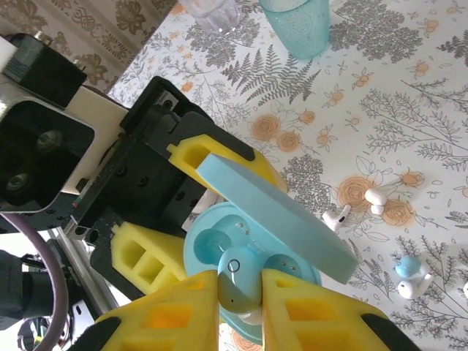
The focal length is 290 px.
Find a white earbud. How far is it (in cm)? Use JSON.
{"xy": [408, 289], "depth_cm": 25.9}
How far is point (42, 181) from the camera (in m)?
0.10
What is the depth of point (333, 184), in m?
0.33
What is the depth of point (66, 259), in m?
0.47
